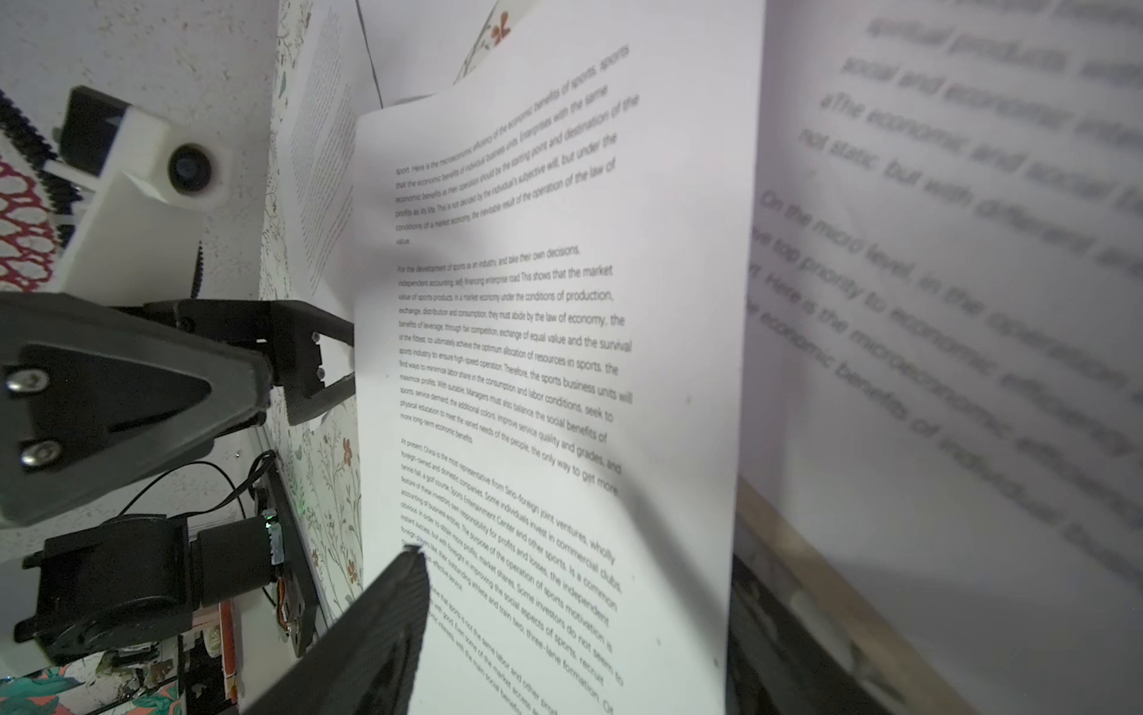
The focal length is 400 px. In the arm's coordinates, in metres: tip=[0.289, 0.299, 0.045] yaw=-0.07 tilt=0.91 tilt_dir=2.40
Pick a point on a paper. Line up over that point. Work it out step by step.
Paper: at (942, 403)
Where the gripper would land: (630, 540)
Gap right in the picture ≈ 0.066 m
Gap up in the picture ≈ 0.040 m
Picture right, in the arm's axes = (cos(yaw), sin(yaw)) = (cos(-0.07), sin(-0.07)) = (0.998, -0.070)
Picture up, in the arm's axes = (-sin(yaw), cos(yaw)) = (0.070, 0.998)
Move = gap right · picture right + gap up · picture up = 0.066 · (0.998, -0.070) + 0.040 · (0.070, 0.998) = (0.069, 0.035) m
New position = tip + move = (0.289, 0.299) + (0.069, 0.035) = (0.358, 0.334) m
Distance to move = √(0.069² + 0.035²) = 0.077 m
Lined up already (within 0.02 m)? 0.077 ≥ 0.02, so no
